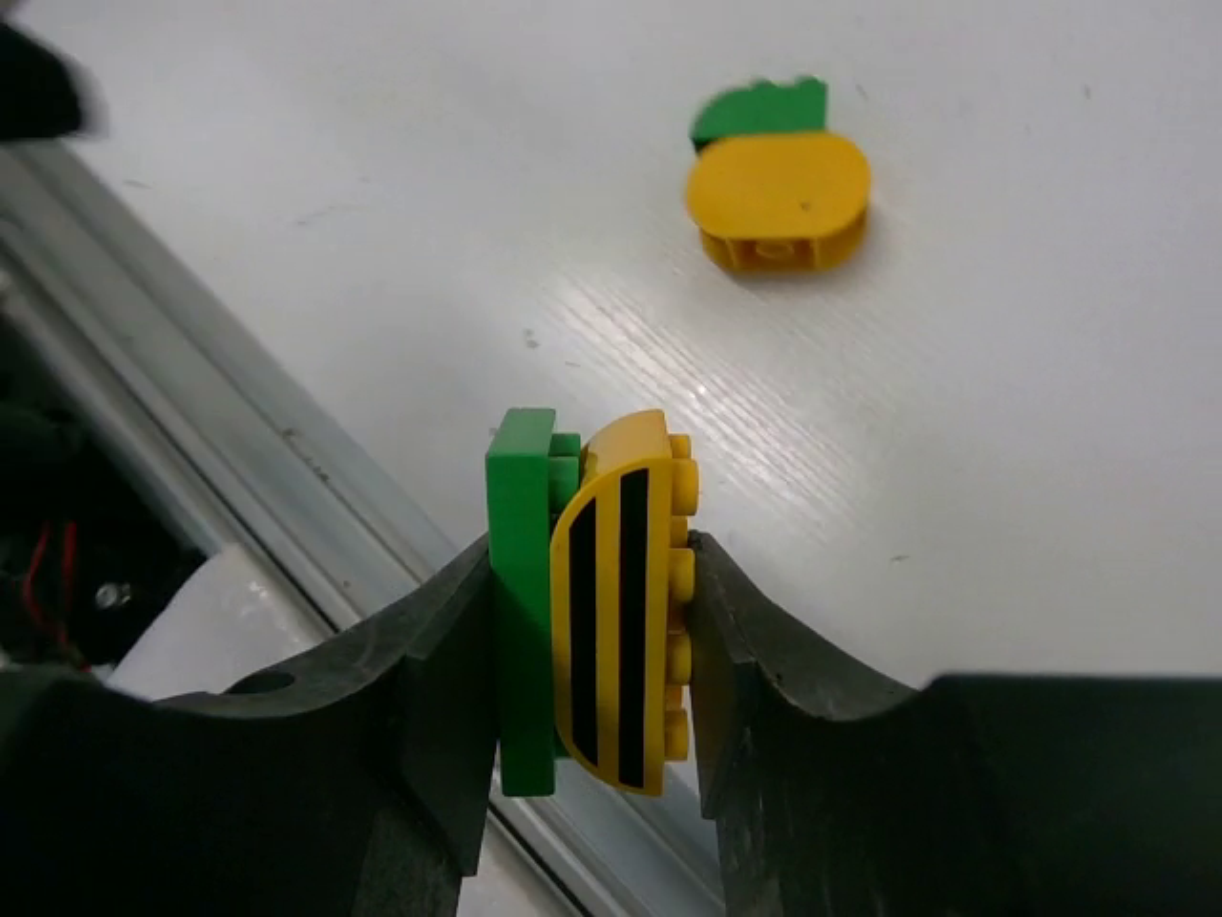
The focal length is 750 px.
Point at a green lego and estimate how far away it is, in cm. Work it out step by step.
Pixel: (766, 106)
Edges: (693, 124), (826, 99)
Apparent size = sqrt((826 - 693)**2 + (124 - 99)**2) = 135 px
Actual size ~ 4.7 cm
Distance from the camera = focal length * actual size / apparent size = 750 * 4.7 / 135 = 26.1 cm
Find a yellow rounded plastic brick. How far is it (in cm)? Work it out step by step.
Pixel: (778, 201)
Edges: (688, 206), (867, 199)
Apparent size = sqrt((867 - 688)**2 + (206 - 199)**2) = 179 px
Actual size ~ 6.0 cm
Distance from the camera = focal length * actual size / apparent size = 750 * 6.0 / 179 = 25.1 cm
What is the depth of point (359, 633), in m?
0.09
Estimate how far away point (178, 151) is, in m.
0.38
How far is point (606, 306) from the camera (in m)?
0.30
